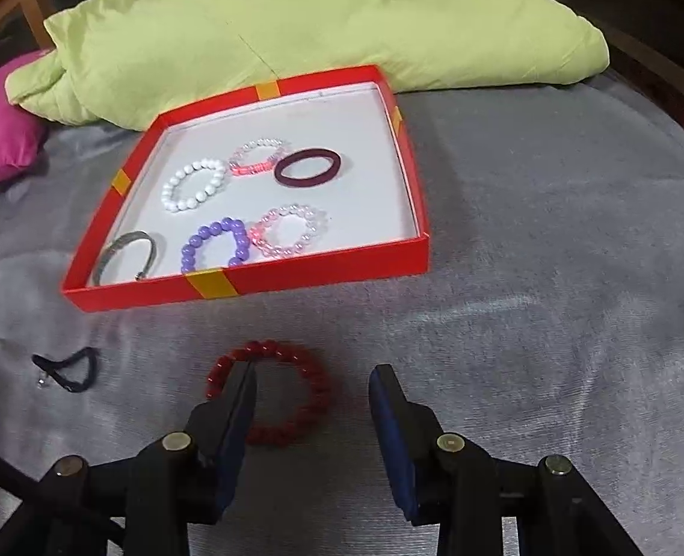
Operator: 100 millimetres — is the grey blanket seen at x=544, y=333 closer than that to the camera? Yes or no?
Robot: no
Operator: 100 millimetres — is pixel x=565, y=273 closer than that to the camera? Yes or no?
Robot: no
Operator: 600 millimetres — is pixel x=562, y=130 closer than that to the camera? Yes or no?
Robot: yes
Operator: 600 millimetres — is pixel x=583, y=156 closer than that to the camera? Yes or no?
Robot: yes
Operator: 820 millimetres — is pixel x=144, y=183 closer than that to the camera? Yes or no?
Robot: yes
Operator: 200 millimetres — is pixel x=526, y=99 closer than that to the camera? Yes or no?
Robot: no
